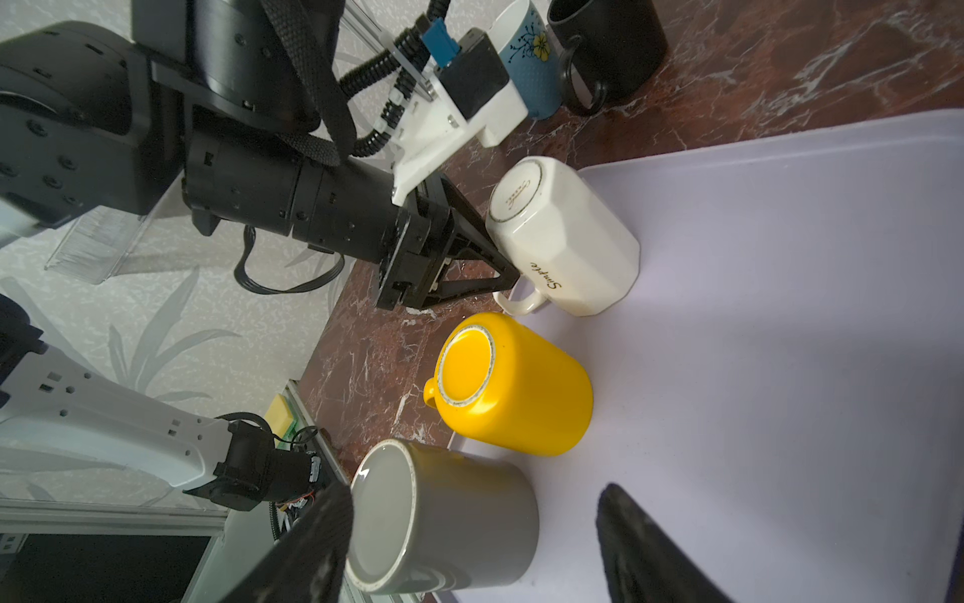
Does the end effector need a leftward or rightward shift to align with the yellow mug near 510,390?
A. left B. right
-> B.
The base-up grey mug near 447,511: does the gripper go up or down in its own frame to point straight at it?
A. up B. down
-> B.
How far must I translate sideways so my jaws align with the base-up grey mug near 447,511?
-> 1.1 cm left
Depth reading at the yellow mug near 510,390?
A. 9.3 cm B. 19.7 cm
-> B.
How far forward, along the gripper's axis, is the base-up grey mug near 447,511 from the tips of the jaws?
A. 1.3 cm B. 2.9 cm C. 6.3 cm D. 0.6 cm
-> C.
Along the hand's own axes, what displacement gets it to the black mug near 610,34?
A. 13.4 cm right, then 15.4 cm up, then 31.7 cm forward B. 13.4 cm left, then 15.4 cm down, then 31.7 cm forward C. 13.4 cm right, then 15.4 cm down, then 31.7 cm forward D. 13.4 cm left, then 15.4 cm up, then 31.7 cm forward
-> A.
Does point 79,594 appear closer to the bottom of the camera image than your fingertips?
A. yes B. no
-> A.
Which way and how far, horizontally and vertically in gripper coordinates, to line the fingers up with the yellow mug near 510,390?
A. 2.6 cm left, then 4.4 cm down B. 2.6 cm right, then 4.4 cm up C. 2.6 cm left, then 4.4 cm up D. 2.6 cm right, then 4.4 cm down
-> D.
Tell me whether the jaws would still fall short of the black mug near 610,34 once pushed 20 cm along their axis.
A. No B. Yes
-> B.
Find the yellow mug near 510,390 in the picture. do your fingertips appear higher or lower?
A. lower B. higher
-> A.
